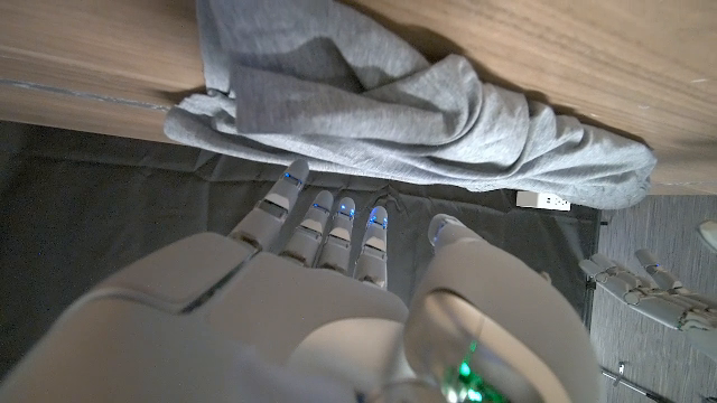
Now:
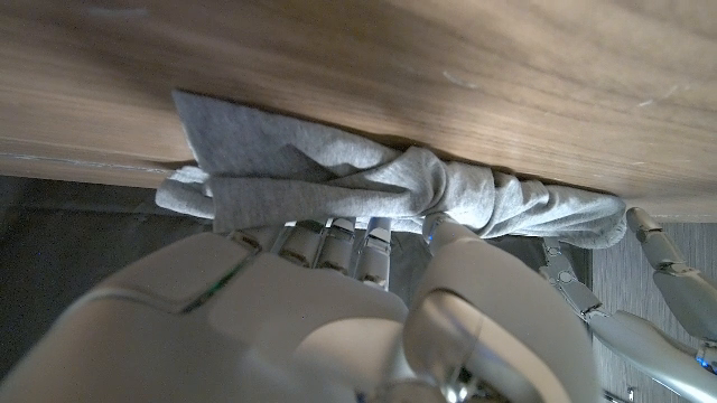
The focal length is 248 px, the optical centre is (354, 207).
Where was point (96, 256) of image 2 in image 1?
[104, 208]
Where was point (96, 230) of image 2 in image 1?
[102, 181]
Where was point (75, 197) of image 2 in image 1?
[79, 147]
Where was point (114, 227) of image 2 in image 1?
[120, 180]
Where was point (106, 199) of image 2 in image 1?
[111, 151]
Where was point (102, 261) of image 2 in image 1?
[110, 213]
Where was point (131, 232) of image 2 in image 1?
[137, 185]
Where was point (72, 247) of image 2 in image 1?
[79, 198]
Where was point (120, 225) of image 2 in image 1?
[126, 178]
